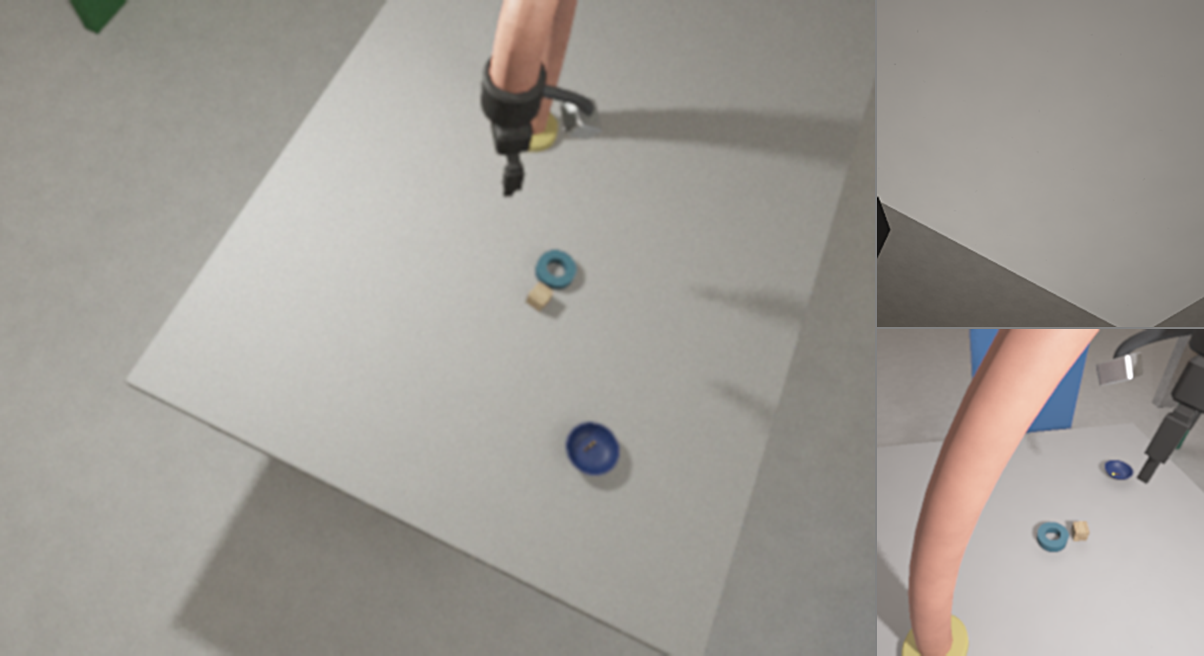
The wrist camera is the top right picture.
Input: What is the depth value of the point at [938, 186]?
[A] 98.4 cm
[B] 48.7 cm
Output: [B] 48.7 cm
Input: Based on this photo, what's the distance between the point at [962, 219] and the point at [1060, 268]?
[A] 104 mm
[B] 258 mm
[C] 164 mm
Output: [C] 164 mm
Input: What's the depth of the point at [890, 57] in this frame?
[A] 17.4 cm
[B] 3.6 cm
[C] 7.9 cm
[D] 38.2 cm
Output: [D] 38.2 cm
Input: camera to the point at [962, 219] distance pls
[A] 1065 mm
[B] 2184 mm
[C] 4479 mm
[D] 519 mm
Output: [D] 519 mm
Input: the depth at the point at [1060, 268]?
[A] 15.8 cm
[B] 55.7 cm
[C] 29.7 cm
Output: [B] 55.7 cm
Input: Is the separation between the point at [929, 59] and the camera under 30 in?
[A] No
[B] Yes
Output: [B] Yes
